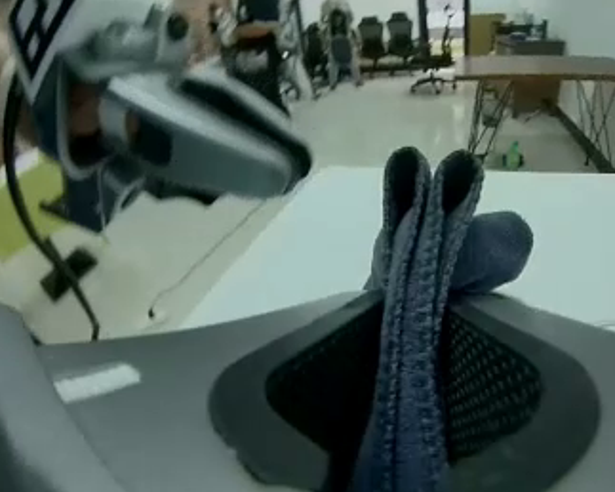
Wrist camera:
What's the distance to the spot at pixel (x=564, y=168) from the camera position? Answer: 130.3 cm
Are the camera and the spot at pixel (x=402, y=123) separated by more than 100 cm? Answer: yep
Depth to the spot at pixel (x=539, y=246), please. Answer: 24.5 cm
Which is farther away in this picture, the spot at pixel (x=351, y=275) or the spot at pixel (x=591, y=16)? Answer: the spot at pixel (x=591, y=16)
